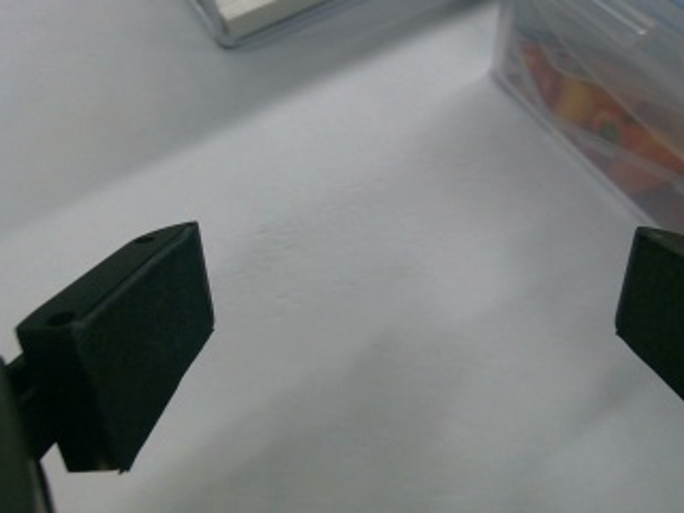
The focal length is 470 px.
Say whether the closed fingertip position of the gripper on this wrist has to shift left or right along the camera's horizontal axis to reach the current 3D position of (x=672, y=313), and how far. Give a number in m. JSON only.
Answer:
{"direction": "right", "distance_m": 0.040}

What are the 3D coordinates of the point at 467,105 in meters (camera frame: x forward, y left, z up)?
(0.182, -0.050, 0.060)

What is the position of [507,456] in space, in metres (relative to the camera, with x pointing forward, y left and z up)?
(0.119, -0.044, -0.053)

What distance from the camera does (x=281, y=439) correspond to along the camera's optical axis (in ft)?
0.428

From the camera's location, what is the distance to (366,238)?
159 mm

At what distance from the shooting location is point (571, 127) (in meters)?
0.161

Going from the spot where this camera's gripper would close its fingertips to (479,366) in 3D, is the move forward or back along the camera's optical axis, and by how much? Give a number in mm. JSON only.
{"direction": "forward", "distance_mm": 21}

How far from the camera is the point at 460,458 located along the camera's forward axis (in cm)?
12.0

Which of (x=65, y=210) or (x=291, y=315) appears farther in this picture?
(x=65, y=210)

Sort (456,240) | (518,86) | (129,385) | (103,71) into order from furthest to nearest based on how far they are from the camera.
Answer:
(103,71) > (518,86) > (456,240) > (129,385)

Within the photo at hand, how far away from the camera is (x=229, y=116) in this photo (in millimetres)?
198

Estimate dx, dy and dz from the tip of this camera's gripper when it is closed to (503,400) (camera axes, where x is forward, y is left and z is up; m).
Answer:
(0.016, -0.025, -0.038)

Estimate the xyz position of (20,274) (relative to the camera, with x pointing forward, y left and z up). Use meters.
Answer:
(0.173, 0.113, -0.006)

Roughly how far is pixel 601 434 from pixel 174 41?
0.239 meters

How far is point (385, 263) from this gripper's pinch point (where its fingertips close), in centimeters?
4.3

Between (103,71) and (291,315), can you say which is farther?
(103,71)

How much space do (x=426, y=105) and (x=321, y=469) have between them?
0.138 meters

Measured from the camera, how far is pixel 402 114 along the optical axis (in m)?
0.184

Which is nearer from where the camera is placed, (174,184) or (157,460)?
(157,460)

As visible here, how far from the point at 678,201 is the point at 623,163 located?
2.2cm

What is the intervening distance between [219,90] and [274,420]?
14.3 centimetres

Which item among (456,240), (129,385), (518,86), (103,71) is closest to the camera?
(129,385)

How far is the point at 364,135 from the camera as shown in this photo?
182 millimetres

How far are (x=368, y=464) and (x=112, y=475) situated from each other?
71mm

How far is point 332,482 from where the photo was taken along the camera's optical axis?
4.84 inches

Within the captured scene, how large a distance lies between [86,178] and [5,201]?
0.105ft

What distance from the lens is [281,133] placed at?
188 millimetres
